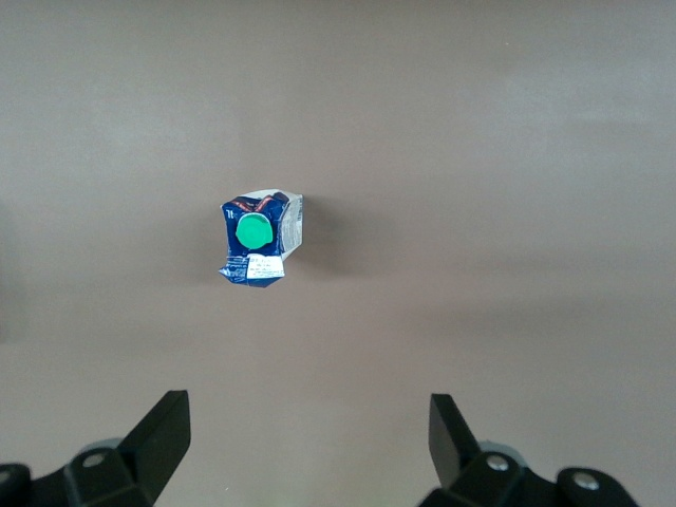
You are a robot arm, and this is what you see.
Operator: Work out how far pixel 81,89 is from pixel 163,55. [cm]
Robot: 12.0
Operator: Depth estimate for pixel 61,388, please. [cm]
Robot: 62.7
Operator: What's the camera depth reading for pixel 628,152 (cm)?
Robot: 55.3
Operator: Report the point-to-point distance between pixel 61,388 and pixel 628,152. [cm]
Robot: 89.9
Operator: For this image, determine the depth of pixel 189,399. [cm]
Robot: 62.9
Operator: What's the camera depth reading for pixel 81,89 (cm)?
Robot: 54.0
